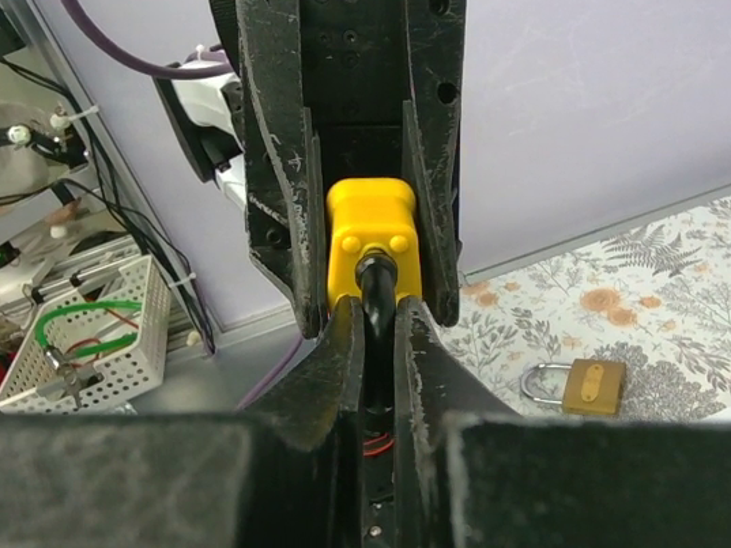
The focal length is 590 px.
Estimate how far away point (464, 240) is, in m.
0.900
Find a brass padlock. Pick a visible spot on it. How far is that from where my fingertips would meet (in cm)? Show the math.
Where the fingertips would meet: at (380, 309), depth ~ 14.9 cm
Brass padlock: at (592, 393), depth ~ 55.5 cm
Ahead = object depth - fingertip depth = 55.5 - 14.9 = 40.6 cm
Right of the fingertips ~ 19.8 cm
Down from the fingertips ~ 13.0 cm
Straight-line distance = sqrt(ahead**2 + right**2 + down**2) = sqrt(40.6**2 + 19.8**2 + 13.0**2) = 47.0 cm
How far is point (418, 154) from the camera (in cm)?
18.9
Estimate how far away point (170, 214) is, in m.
0.815
